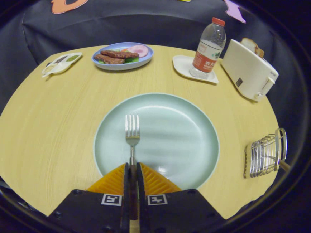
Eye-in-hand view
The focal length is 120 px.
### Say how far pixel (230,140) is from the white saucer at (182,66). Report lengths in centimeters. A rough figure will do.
29 cm

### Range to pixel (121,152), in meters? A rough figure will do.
0.17 m

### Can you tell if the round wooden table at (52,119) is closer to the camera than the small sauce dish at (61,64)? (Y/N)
Y

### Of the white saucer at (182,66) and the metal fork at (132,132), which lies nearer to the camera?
the metal fork

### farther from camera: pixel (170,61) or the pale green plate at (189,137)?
pixel (170,61)

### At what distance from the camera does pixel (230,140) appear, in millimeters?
211 mm

